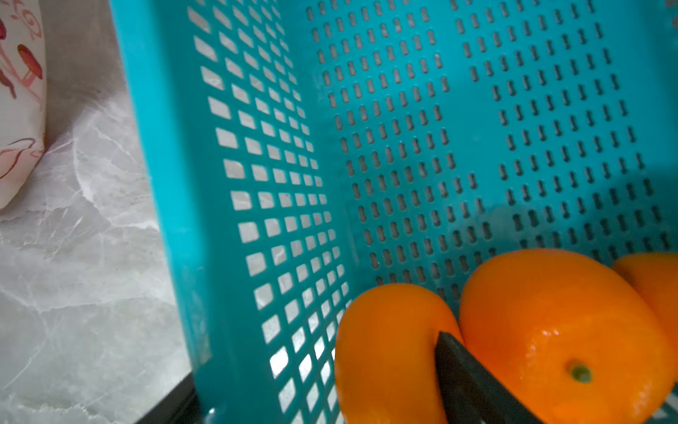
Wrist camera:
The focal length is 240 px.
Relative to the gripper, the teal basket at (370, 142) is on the right.
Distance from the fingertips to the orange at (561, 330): 3.1 in.
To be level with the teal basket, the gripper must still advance 3.9 in.
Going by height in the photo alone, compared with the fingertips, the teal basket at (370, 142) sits higher.
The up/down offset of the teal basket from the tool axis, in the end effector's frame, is 2.2 in up.
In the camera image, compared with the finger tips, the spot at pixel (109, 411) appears lower.
